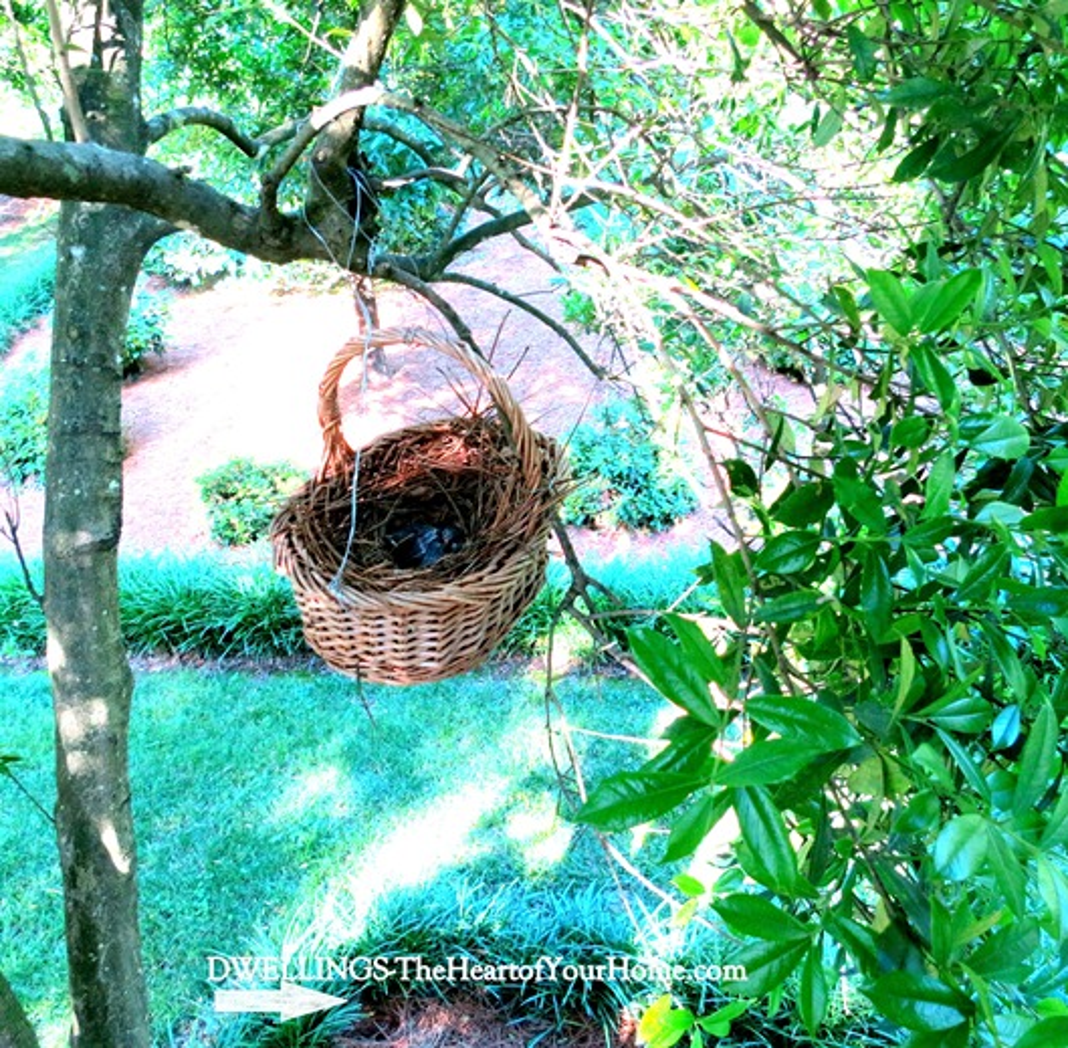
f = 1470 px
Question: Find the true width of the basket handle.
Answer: around 0.18 metres

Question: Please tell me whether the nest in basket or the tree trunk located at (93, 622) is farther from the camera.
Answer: the nest in basket

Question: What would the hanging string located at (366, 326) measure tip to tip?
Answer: around 0.35 metres

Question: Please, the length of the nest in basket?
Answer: around 0.29 metres

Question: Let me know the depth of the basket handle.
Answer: around 1.23 metres

